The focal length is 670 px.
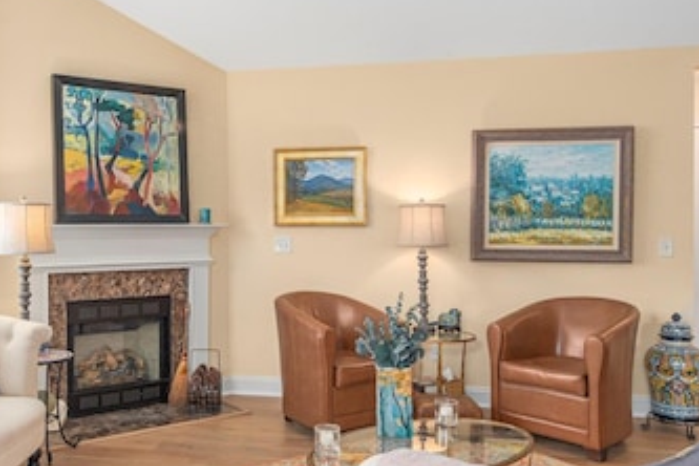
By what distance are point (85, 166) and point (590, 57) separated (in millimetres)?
3559

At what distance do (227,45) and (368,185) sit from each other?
1.48 metres

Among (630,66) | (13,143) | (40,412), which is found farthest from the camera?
(630,66)

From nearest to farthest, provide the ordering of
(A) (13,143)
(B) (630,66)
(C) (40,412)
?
(C) (40,412), (A) (13,143), (B) (630,66)

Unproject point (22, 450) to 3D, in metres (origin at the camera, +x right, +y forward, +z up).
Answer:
(-1.50, 2.88, -1.00)

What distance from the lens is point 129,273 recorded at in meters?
4.57

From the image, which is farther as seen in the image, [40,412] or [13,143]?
[13,143]

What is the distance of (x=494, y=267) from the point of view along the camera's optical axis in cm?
508

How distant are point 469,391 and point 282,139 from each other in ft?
7.61

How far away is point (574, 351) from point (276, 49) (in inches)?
114

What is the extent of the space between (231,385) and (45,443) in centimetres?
183

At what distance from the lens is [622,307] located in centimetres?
458

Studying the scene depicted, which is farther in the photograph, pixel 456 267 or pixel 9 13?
pixel 456 267

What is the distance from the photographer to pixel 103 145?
4.37 meters

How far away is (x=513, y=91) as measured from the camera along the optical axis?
5045mm

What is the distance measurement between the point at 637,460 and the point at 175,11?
3962mm

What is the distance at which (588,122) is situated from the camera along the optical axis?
5.00 meters

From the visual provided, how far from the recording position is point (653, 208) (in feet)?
16.4

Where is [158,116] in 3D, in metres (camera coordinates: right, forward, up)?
(-1.38, 4.66, 0.84)

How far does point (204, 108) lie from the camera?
4992 millimetres

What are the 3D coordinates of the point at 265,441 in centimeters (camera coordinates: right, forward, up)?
(-52, 405, -126)

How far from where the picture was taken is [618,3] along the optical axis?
453cm
